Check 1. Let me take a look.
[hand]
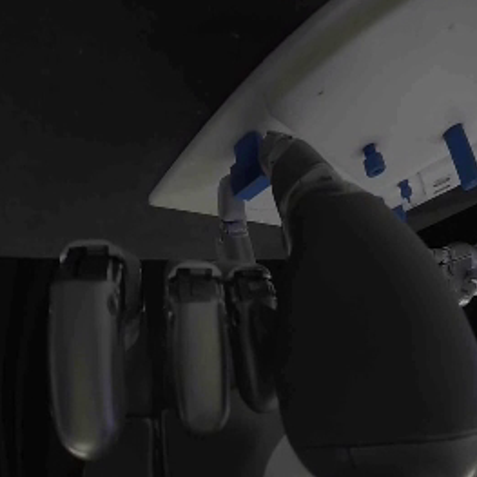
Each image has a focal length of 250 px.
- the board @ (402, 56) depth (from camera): 7.7 centimetres.
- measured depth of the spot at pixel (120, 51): 8.6 centimetres.
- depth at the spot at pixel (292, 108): 10.2 centimetres.
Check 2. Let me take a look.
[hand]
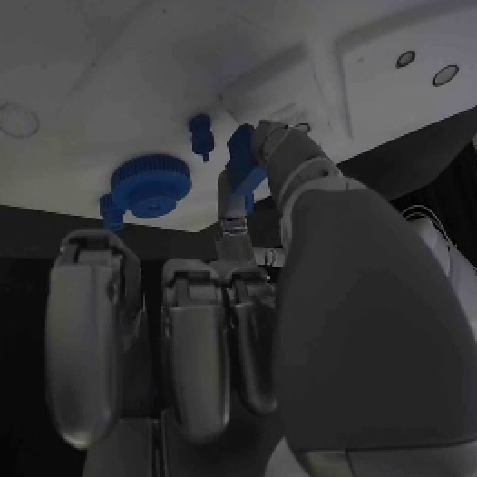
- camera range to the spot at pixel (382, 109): 16.2 centimetres.
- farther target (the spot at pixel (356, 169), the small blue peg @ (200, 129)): The spot at pixel (356, 169).
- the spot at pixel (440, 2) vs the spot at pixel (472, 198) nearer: The spot at pixel (440, 2).
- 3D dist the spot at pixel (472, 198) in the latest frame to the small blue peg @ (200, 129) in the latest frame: 151.9 centimetres.
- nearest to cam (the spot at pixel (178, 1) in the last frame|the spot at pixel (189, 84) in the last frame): The spot at pixel (178, 1) in the last frame.
